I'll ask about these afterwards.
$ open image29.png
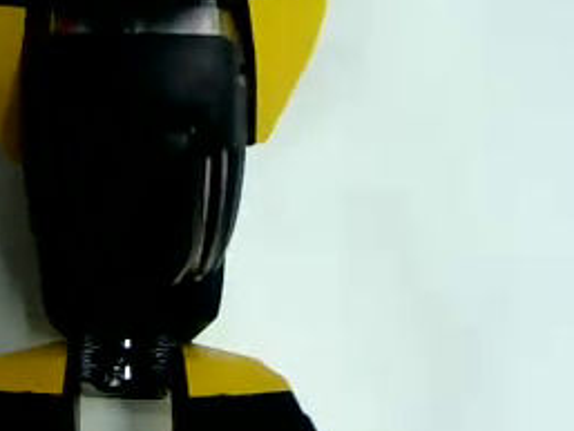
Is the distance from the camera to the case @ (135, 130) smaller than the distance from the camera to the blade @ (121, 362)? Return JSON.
{"answer": true}
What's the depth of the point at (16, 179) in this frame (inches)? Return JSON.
{"answer_in": 5.5}
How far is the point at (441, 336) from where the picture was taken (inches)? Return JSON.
{"answer_in": 6.3}
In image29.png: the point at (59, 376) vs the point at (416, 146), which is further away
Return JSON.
{"answer": "point at (416, 146)"}
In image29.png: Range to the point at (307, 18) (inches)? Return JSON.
{"answer_in": 4.2}
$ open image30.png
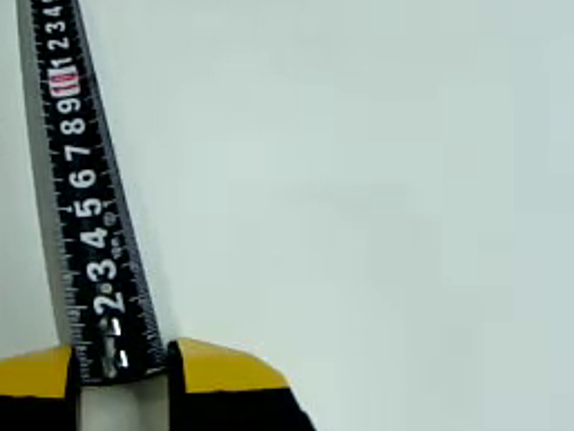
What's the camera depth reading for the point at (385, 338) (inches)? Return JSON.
{"answer_in": 6.0}
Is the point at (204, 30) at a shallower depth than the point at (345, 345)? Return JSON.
{"answer": false}
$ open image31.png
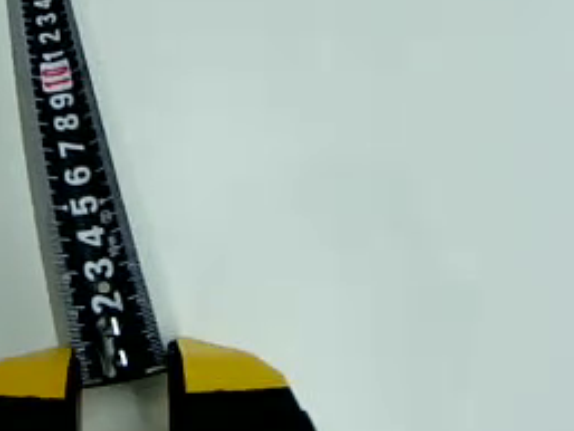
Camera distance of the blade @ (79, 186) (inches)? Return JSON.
{"answer_in": 5.1}
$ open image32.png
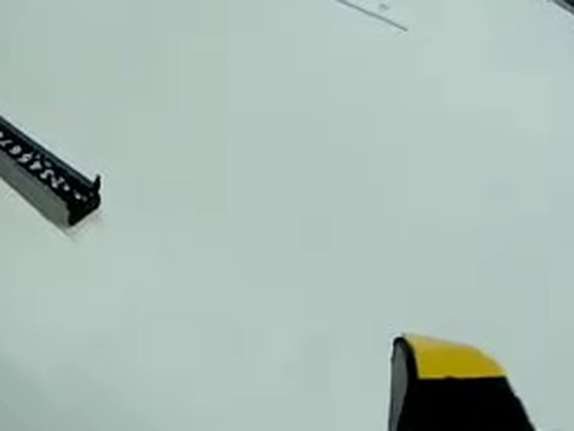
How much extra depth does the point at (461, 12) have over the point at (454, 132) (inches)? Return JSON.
{"answer_in": 9.0}
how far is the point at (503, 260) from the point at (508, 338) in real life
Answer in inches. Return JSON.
{"answer_in": 2.5}
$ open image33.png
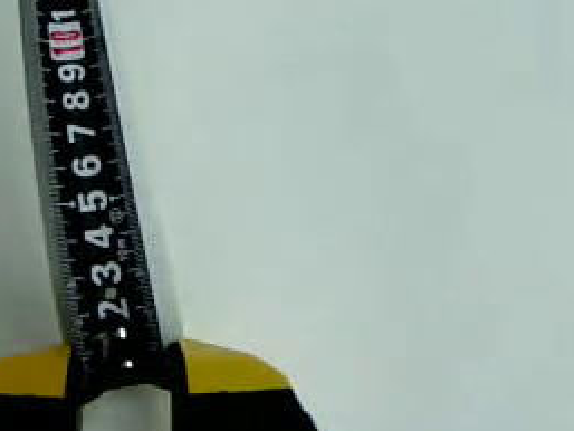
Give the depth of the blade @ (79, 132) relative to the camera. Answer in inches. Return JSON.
{"answer_in": 4.6}
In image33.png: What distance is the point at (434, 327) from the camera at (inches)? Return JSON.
{"answer_in": 6.3}
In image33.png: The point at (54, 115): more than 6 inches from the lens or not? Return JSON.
{"answer": false}
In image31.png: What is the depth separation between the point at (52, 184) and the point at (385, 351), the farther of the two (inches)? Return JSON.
{"answer_in": 0.9}
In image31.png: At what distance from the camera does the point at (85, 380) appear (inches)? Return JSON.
{"answer_in": 4.2}
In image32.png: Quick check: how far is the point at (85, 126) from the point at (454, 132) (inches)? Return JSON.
{"answer_in": 12.2}
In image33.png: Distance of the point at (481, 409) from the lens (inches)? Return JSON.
{"answer_in": 6.5}
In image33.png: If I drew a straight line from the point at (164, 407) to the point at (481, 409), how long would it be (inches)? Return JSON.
{"answer_in": 4.8}
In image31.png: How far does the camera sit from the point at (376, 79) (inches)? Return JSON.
{"answer_in": 7.5}
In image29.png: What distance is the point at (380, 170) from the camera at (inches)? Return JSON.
{"answer_in": 7.3}
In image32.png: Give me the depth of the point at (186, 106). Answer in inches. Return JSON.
{"answer_in": 13.0}
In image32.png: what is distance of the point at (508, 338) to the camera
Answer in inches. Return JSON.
{"answer_in": 10.8}
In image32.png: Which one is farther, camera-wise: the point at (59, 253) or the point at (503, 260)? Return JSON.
{"answer": "point at (503, 260)"}
